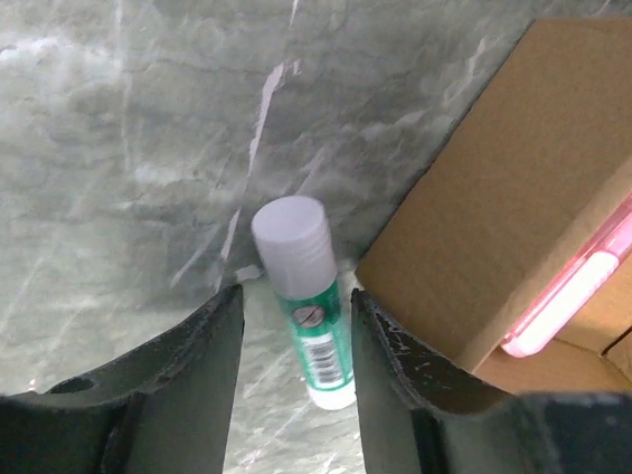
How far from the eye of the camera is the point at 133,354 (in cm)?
9.2

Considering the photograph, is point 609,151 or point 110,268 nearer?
point 609,151

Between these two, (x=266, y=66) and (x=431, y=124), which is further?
(x=431, y=124)

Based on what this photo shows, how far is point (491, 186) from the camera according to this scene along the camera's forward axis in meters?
0.124

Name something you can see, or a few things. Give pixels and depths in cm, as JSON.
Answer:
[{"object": "box wall", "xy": [559, 160], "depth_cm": 11.1}, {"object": "green-and-white glue stick", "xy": [309, 309], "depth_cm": 13.6}]

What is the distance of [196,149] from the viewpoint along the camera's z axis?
0.121 metres

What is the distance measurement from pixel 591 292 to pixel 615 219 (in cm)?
2.8

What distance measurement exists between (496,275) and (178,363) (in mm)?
75

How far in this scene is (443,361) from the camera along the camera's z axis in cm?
8.9

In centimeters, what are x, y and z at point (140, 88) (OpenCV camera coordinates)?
(-3.9, -3.3, 10.8)

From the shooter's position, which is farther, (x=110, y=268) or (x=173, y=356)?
(x=110, y=268)

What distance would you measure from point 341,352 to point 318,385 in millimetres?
17

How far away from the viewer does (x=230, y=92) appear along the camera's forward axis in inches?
4.55

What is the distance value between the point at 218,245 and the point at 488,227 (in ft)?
0.242

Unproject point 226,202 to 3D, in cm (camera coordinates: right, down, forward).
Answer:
(-2.4, -0.9, 13.2)

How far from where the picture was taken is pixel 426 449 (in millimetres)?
60

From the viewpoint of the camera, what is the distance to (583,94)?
11.1 cm

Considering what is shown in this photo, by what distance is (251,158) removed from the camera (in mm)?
127
